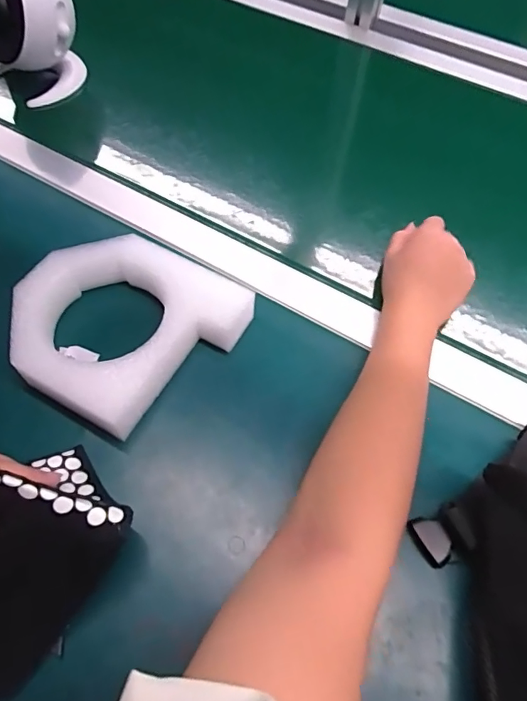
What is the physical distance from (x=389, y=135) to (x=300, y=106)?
158 millimetres

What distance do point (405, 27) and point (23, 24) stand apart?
52.7 centimetres

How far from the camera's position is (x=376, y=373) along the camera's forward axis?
354mm

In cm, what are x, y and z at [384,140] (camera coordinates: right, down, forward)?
(20.2, -35.5, 78.9)

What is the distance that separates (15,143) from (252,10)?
0.430 m

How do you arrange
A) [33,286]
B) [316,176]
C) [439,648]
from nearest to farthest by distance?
1. [439,648]
2. [33,286]
3. [316,176]

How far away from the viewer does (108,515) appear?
0.281 metres

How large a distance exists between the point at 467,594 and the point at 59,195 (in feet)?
1.668

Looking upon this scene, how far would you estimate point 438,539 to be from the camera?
33.6cm

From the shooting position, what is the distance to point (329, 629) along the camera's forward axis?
0.743 feet

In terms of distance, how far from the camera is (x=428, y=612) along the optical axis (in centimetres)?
32.6

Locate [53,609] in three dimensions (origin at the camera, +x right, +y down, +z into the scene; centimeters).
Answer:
(-12.4, 15.2, 28.6)

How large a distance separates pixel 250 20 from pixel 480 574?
786 millimetres

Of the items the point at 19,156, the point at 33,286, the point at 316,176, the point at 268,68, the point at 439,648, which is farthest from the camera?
the point at 316,176

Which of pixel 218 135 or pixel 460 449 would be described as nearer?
pixel 460 449

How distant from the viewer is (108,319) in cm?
43.9

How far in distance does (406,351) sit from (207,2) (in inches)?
28.23

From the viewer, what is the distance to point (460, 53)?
0.664 meters

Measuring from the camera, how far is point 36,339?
359 millimetres

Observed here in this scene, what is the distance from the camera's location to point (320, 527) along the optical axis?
0.883 feet

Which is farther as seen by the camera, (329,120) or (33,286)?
(329,120)

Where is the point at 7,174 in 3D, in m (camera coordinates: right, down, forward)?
(-0.283, -0.195, 0.509)

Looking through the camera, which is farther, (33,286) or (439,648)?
(33,286)
